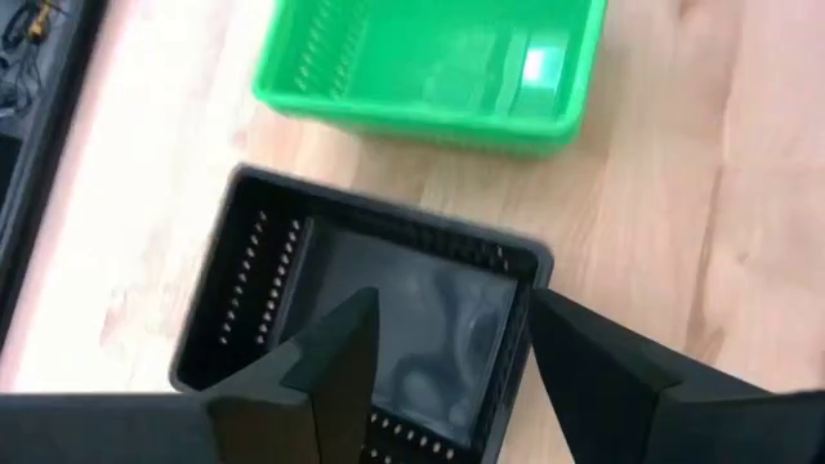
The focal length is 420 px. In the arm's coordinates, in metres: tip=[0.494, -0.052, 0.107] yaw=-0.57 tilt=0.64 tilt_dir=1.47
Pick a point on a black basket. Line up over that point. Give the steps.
Black basket: pixel (313, 242)
Going straight down, the gripper lands at: (506, 316)
Offset right in the picture ≈ -0.113 m
Offset up in the picture ≈ 0.044 m
Picture right, in the arm's axes = (cos(yaw), sin(yaw)) = (cos(-0.57), sin(-0.57)) = (0.842, -0.540)
Picture up, in the arm's axes = (-sin(yaw), cos(yaw)) = (0.540, 0.842)
Move = offset right × picture right + offset up × picture up = -0.113 × (0.842, -0.540) + 0.044 × (0.540, 0.842) = (-0.071, 0.098) m
New position = tip + move = (0.494, -0.052) + (-0.071, 0.098) = (0.423, 0.046) m
Length of the move = √((-0.071)² + 0.098²) = 0.121 m
Lined up before the move (within 0.02 m)? 0.121 ≥ 0.02, so no
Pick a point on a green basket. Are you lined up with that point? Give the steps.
Green basket: pixel (462, 71)
Going straight down, the gripper lands at: (506, 316)
Offset right in the picture ≈ -0.019 m
Offset up in the picture ≈ 0.141 m
Picture right, in the arm's axes = (cos(yaw), sin(yaw)) = (cos(-0.57), sin(-0.57)) = (0.842, -0.540)
Picture up, in the arm's axes = (-sin(yaw), cos(yaw)) = (0.540, 0.842)
Move = offset right × picture right + offset up × picture up = -0.019 × (0.842, -0.540) + 0.141 × (0.540, 0.842) = (0.060, 0.129) m
New position = tip + move = (0.494, -0.052) + (0.060, 0.129) = (0.554, 0.077) m
Length of the move = √(0.060² + 0.129²) = 0.142 m
Lined up (within 0.02 m)? 0.142 ≥ 0.02, so no
